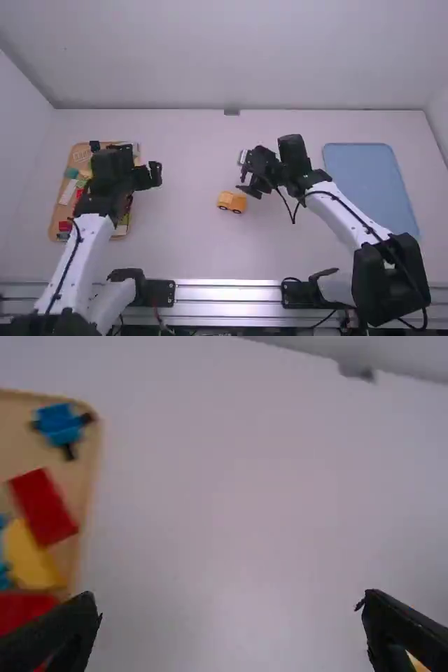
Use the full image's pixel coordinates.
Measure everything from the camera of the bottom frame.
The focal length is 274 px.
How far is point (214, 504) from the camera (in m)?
0.303
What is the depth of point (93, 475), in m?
0.278
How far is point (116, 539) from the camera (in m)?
0.267
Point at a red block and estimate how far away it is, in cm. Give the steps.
Location: (44, 506)
Edges: (24, 474), (61, 540)
Size in the image = √((61 − 24)² + (540 − 474)²) = 76 px
Physical size ≈ 6.7 cm
Distance from the camera = focal length × physical size / size in the image = 274 × 6.7 / 76 = 24.2 cm
